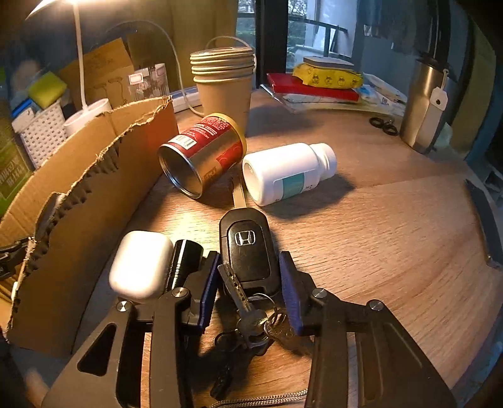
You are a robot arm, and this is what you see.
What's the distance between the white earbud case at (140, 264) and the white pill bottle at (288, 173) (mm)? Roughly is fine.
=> Approximately 119 mm
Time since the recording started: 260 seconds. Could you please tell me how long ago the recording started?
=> The recording started 260 seconds ago.
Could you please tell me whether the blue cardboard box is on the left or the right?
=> The cardboard box is on the left, but it is actually brown rather than blue.
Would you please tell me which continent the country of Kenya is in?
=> Kenya is in Africa.
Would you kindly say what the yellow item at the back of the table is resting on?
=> The yellow item is resting on top of something red.
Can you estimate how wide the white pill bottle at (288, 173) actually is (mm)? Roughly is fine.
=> Approximately 40 mm
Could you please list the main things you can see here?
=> I can see a cardboard box, a stack of paper cups, a tin can, a white pill bottle, a car key with other keys, a small white case, a lamp and a gripper on a wooden table.
